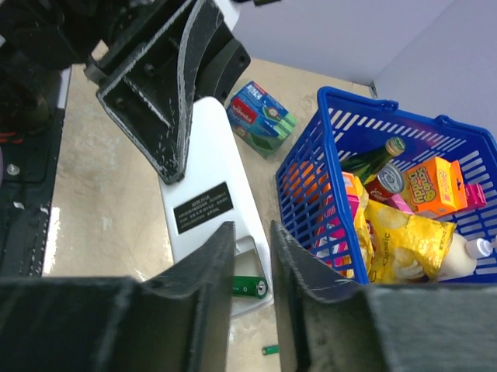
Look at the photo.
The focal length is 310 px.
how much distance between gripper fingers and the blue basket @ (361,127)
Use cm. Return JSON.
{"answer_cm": 40.0}
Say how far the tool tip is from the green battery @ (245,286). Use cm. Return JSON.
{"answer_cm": 2.8}
